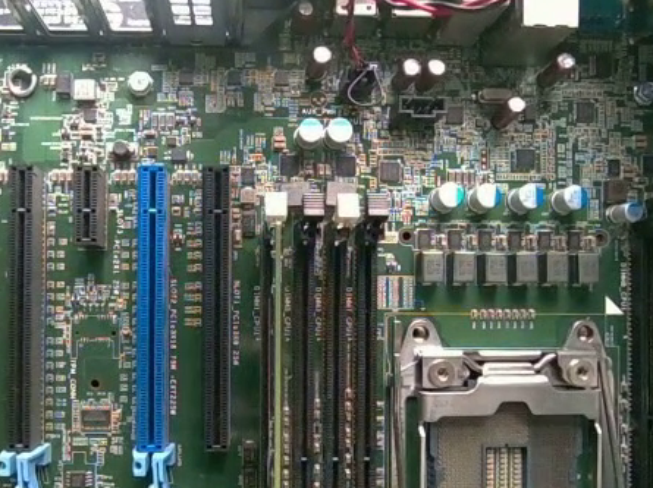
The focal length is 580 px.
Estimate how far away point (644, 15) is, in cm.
19.4
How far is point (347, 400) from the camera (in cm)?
19.2
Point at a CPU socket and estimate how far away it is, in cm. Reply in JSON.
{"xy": [506, 468], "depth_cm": 19.3}
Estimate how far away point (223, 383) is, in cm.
18.8
